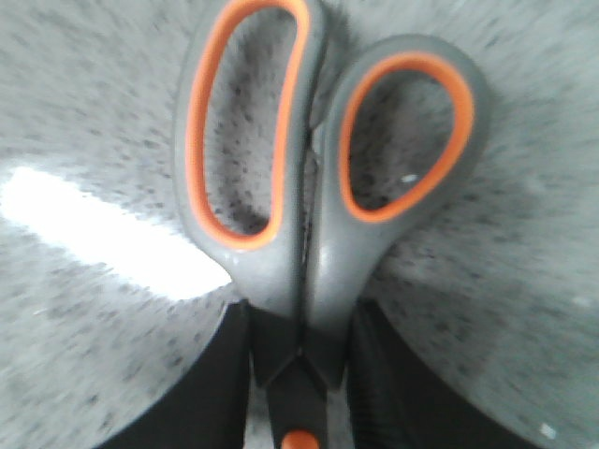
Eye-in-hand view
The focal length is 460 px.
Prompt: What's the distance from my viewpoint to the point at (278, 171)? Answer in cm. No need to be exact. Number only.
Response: 11

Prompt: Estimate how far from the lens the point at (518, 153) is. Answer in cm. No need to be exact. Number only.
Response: 15

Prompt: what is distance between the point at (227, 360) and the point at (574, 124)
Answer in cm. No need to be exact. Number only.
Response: 13

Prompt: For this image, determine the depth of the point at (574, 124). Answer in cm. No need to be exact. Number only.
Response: 15

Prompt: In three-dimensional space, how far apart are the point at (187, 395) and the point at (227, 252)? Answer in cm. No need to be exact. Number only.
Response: 4

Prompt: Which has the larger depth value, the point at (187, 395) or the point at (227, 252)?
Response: point at (227, 252)

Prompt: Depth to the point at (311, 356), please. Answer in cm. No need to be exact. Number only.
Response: 11

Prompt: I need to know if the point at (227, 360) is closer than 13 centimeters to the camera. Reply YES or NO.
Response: YES

